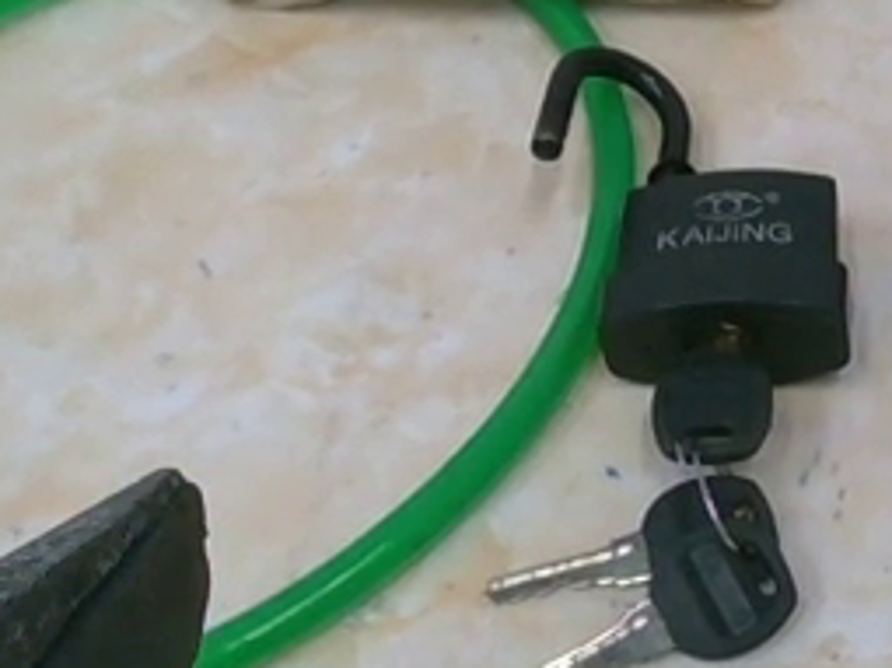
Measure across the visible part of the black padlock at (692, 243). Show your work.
Actual size ≈ 5.5 cm
Edges: (615, 270), (833, 196)
Apparent size = √((833 − 615)² + (270 − 196)²) = 230 px
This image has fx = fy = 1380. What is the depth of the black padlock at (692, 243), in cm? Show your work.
Depth = focal length × actual size ÷ apparent size = 1380 × 5.5 ÷ 230 = 33.0 cm
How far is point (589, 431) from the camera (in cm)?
32.0
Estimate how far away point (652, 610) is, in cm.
28.5
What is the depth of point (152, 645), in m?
0.131
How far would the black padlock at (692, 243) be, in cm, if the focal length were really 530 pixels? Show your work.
Depth = focal length × actual size ÷ apparent size = 530 × 5.5 ÷ 230 = 12.7 cm
